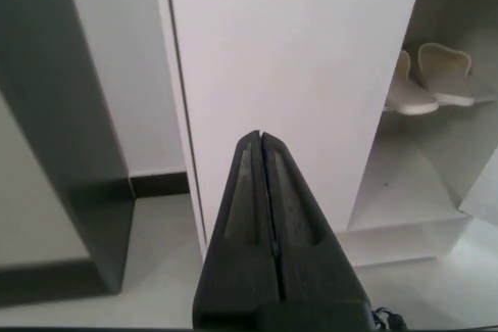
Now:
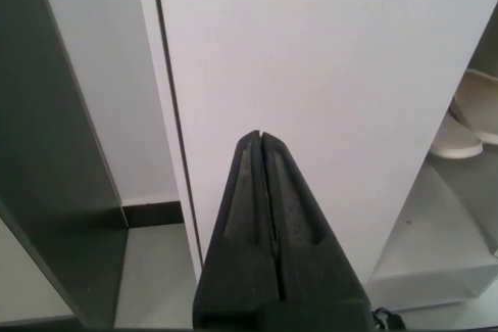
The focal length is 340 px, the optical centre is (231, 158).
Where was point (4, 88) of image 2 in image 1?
[39, 53]
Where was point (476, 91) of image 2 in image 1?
[438, 63]
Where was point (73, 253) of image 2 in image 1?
[91, 205]
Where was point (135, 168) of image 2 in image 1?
[142, 140]
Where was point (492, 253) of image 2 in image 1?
[457, 208]
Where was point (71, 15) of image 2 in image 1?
[89, 0]
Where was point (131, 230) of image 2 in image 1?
[137, 200]
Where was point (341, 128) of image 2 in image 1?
[312, 78]
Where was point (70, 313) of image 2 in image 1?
[88, 257]
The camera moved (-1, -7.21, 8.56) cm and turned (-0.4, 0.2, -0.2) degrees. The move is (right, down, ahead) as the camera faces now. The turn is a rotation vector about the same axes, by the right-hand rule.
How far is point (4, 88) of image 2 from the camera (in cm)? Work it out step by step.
Same point in image 1: (39, 53)
Lens distortion: small
Corrected for the turn = (39, 53) rotated by (0.4, -0.2, 0.2) degrees = (37, 50)
Shift in y = 50 - 88 = -38 px
Pixels from centre = 50 - 158 = -108 px
Depth = (focal length * move down - pixels from centre * move ahead) / shift = (340 * (-7.21) - (-108) * 8.56) / (-38) = (-2451.4 - (-924.48)) / (-38) = -1526.92 / (-38) = 40.2 cm
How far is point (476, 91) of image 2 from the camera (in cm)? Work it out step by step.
Same point in image 1: (438, 63)
Lens distortion: small
Corrected for the turn = (438, 63) rotated by (0.4, -0.2, 0.2) degrees = (437, 61)
Shift in x = 437 - 476 = -39 px
Pixels from centre = 437 - 231 = 206 px
Depth = (focal length * move right - pixels from centre * move ahead) / shift = (340 * (-1) - 206 * 8.56) / (-39) = (-340 - 1763.36) / (-39) = -2103.36 / (-39) = 53.9 cm
